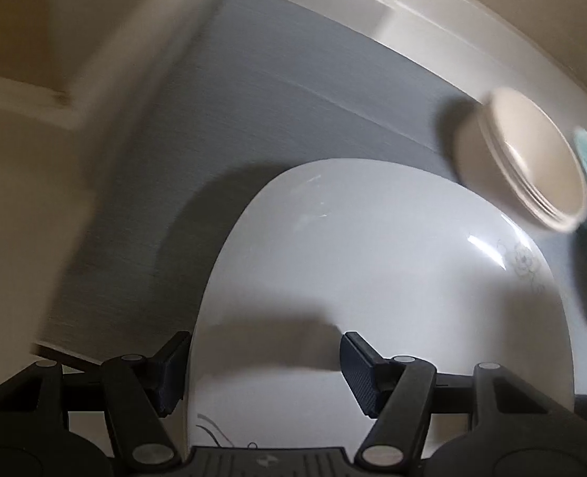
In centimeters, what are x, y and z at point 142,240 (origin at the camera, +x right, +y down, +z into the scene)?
(-7.0, 0.1, 17.3)

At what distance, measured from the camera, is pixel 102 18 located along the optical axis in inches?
5.66

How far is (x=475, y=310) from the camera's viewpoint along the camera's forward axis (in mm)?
189

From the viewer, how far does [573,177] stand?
0.277 m

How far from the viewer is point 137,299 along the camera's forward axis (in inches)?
6.39

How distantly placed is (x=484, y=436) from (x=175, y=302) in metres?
0.140

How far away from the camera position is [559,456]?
0.163 ft

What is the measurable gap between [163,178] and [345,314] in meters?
0.110

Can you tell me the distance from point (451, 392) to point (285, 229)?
0.279 ft

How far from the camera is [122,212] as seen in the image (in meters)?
0.175

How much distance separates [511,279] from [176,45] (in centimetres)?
24.3

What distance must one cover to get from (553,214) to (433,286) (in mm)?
127

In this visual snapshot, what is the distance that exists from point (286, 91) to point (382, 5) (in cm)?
13.2

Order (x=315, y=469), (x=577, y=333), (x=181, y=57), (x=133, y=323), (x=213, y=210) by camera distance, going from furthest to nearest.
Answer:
(x=577, y=333) → (x=181, y=57) → (x=213, y=210) → (x=133, y=323) → (x=315, y=469)

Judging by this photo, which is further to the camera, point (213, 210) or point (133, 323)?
point (213, 210)

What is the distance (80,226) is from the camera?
168mm

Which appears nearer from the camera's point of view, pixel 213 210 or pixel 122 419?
pixel 122 419

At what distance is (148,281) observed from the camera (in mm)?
167

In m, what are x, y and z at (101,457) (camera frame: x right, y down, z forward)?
(-0.032, 0.037, 0.053)

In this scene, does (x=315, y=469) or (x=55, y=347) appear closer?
(x=315, y=469)

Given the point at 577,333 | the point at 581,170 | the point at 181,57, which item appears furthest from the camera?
the point at 581,170

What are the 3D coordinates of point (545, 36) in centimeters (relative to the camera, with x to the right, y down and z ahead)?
(32.9, -25.9, 38.0)

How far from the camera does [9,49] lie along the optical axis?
11.0cm
